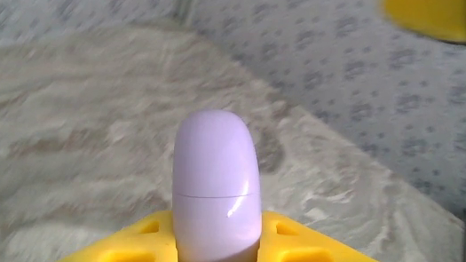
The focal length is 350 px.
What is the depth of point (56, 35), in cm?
60.2
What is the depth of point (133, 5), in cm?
74.5
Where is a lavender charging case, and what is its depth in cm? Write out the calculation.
Location: (216, 202)
Edges: (172, 206), (261, 206)
Size in pixels = 261 - 172 = 89 px
True size ≈ 1.9 cm
Depth = focal length × true size / size in pixels = 350 × 1.9 / 89 = 7.5 cm
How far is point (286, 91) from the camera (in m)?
0.783
